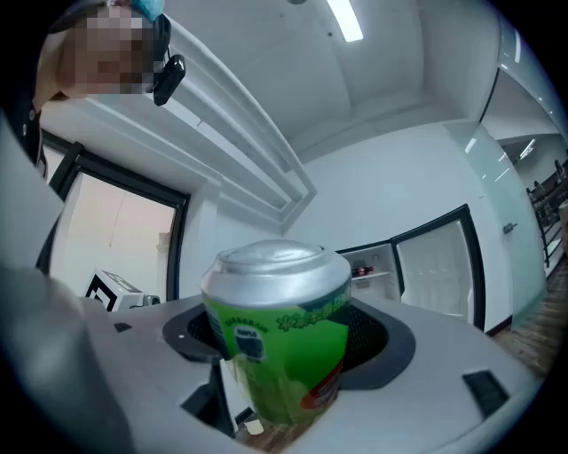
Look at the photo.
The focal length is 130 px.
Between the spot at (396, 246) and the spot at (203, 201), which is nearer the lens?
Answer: The spot at (396, 246).
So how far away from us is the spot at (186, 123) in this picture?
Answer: 613 millimetres.
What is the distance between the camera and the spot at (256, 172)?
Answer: 1389 millimetres.
